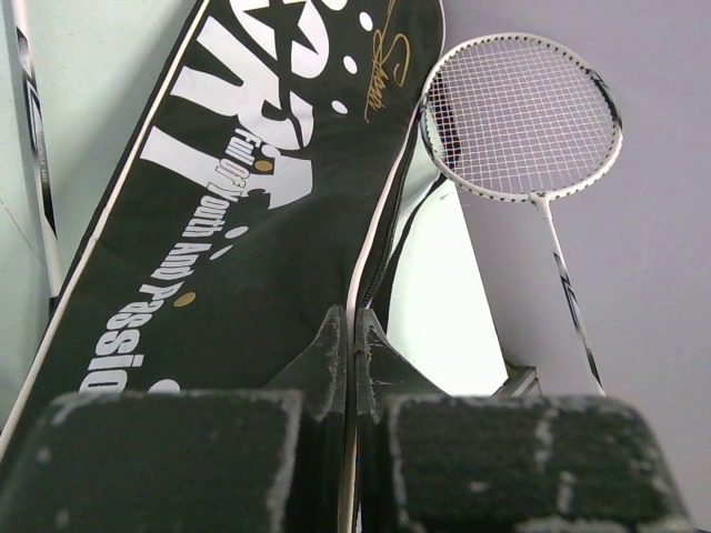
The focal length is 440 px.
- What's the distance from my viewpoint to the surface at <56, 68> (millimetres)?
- approximately 255 millimetres
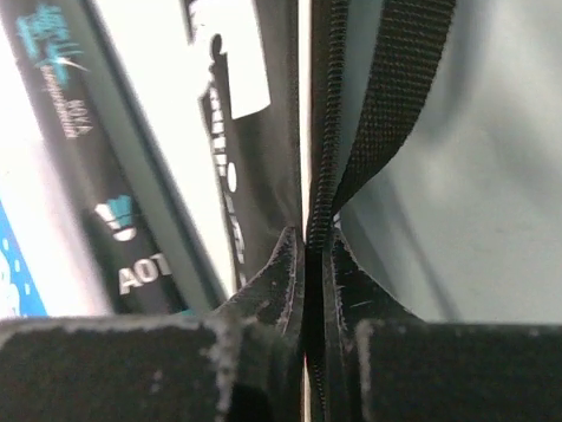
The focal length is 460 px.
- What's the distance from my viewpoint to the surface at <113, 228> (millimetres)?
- approximately 297 millimetres
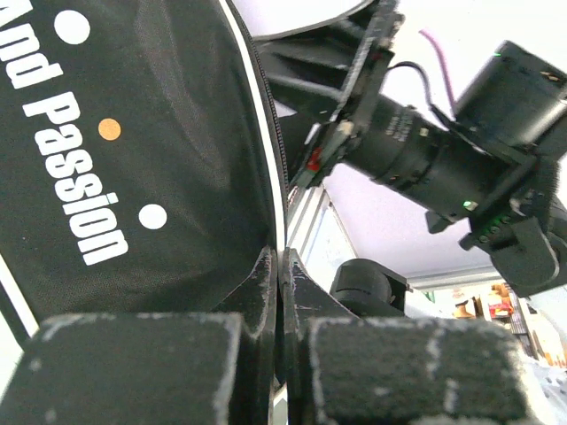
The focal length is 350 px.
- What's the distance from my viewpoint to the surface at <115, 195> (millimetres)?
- approximately 165 millimetres
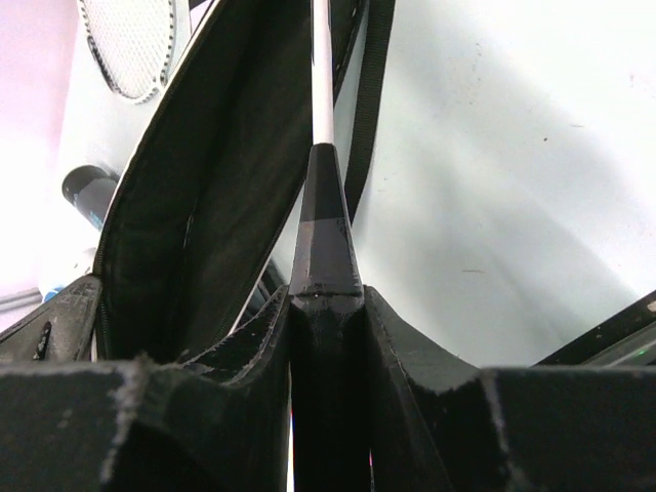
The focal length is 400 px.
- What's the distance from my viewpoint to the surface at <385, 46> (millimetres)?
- approximately 308 millimetres
